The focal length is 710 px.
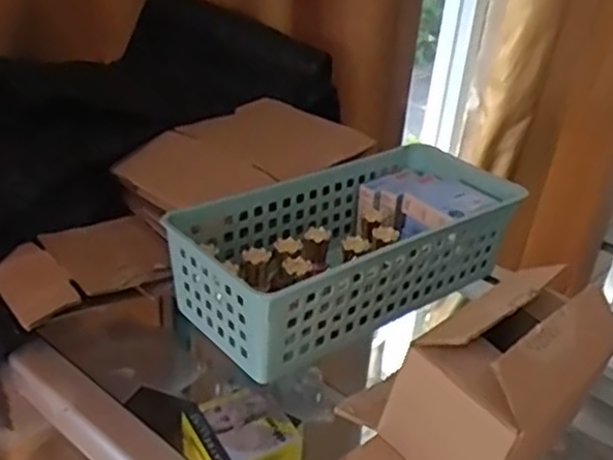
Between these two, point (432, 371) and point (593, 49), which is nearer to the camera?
point (432, 371)

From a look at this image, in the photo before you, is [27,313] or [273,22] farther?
[273,22]

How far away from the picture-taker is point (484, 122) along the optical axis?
1.289 meters

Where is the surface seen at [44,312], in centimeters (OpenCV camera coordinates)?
(-19.5, 6.2, 54.0)

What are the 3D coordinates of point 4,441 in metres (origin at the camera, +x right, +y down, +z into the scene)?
(-0.333, 0.235, 0.798)

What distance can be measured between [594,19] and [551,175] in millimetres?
325

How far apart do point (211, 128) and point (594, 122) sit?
1.095 meters

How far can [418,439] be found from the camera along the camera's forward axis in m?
0.429

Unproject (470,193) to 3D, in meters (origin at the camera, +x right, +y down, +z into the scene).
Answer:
(0.144, -0.031, 0.620)

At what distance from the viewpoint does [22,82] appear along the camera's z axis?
2.259ft

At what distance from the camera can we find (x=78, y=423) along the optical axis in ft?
1.635

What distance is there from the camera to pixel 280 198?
1.993 feet

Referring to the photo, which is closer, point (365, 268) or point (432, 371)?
point (432, 371)

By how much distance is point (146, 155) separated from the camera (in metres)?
0.678

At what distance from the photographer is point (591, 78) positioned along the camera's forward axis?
1.450 m

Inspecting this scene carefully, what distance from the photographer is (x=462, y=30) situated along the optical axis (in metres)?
1.382

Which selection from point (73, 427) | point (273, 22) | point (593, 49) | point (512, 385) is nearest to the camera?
point (512, 385)

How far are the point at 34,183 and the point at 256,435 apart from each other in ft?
0.973

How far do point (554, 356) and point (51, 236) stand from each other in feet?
1.374

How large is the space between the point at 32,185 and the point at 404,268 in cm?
32.6

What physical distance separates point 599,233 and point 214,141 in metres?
1.356

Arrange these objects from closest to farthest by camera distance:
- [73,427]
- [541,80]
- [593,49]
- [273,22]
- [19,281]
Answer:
[73,427] → [19,281] → [273,22] → [541,80] → [593,49]

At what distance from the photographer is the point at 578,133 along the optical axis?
1500 millimetres
